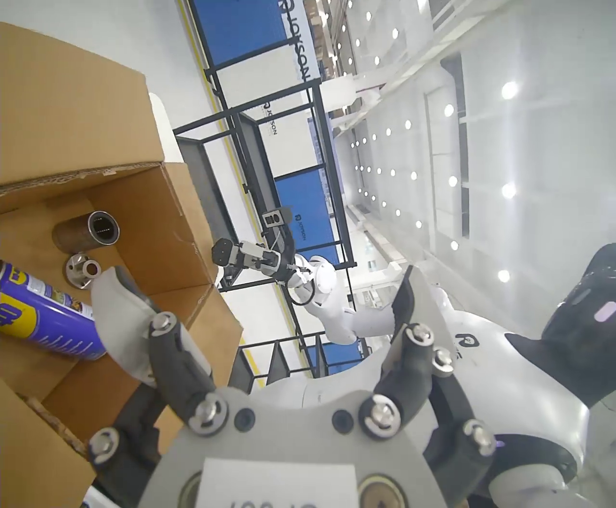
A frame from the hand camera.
[request] Please report the distance between the lens and pixel (365, 445). [centimetres] Answer in a sentence.
[reply] The depth is 5cm.
[request] Please report the distance between the lens and pixel (274, 314). [centimetres] Answer in a sentence.
[reply] The depth is 332cm.
[request] Please report the distance between the lens and pixel (168, 334). [centimetres] Answer in a sentence.
[reply] The depth is 7cm.
